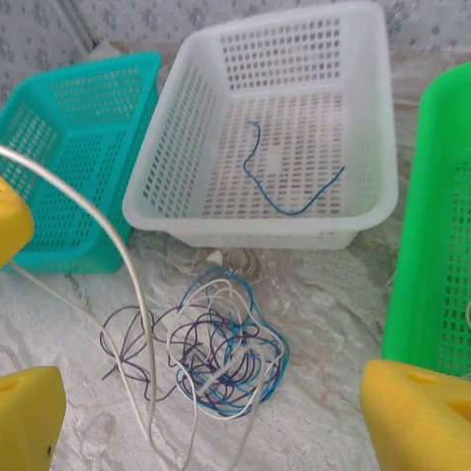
lateral delta fingertips to the green basket at x=459, y=247
Tell me briefly. Answer: Maybe 9.9 in to the right.
Find the depth of the green basket at x=459, y=247. Tell me briefly. Answer: It's about 14.9 in away.
